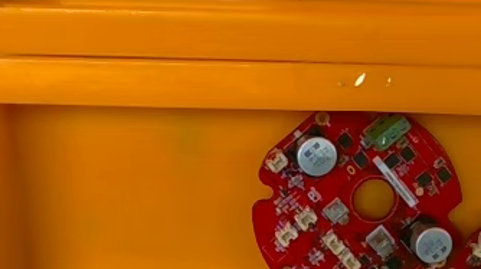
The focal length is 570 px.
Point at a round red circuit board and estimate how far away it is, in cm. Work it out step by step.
Location: (317, 240)
Edges: (256, 204), (447, 219)
Span in pixels = sqrt((447 - 256)^2 + (219 - 204)^2) = 192 px
True span ≈ 8.5 cm
Depth = focal length * true span / span in pixels = 570 * 8.5 / 192 = 25.2 cm
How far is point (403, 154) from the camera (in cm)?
24.3
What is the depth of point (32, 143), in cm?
24.6
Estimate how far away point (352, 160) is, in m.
0.241
